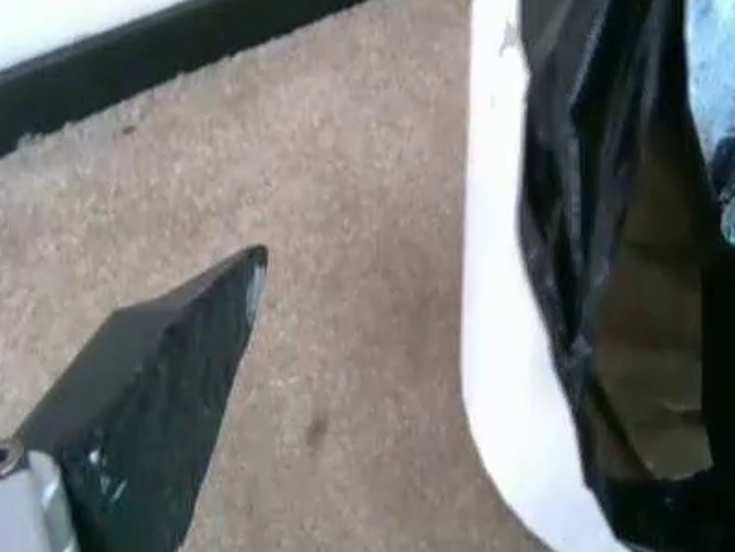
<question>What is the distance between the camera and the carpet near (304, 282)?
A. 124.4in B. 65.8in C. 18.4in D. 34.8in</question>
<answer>C</answer>
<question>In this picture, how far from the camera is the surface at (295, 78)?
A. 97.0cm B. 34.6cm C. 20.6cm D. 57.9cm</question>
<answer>D</answer>
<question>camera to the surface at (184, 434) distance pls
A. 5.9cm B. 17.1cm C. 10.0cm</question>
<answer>C</answer>
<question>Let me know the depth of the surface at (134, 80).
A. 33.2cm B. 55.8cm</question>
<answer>B</answer>
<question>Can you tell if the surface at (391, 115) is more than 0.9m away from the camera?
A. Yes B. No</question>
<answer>B</answer>
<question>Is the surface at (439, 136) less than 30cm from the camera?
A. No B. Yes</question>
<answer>A</answer>
